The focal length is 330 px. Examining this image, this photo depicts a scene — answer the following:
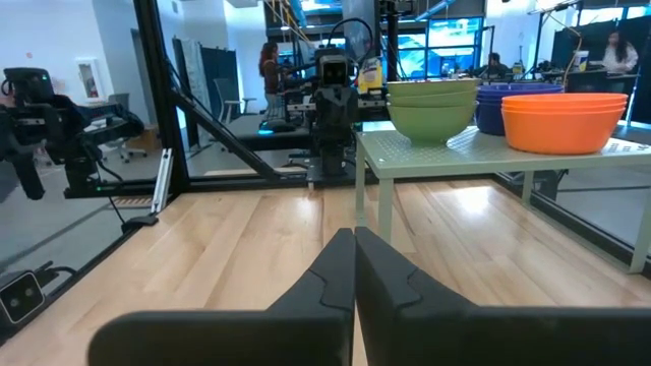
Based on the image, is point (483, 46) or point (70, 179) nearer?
point (70, 179)

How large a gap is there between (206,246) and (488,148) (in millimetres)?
431

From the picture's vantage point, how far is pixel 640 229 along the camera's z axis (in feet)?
1.262

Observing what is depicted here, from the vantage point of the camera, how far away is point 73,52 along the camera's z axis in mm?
3307

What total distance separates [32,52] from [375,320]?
4349 millimetres

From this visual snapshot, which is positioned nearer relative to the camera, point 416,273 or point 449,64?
point 416,273

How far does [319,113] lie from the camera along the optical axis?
22.83 inches

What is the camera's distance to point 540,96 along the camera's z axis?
0.386 metres

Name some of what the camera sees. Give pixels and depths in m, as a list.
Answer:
- stand (459, 153): 0.397 m

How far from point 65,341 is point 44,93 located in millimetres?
567

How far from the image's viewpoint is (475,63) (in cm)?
391.4

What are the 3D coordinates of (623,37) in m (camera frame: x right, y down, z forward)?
(2.786, -1.386, 3.056)

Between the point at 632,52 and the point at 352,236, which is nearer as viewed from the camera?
the point at 352,236

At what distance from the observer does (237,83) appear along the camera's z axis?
4241 mm

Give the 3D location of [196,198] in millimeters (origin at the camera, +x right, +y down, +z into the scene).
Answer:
(-280, 29, 726)

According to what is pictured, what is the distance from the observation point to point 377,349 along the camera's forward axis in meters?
0.076

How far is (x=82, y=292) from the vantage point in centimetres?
42.1

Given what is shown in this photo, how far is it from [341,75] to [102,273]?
0.493m
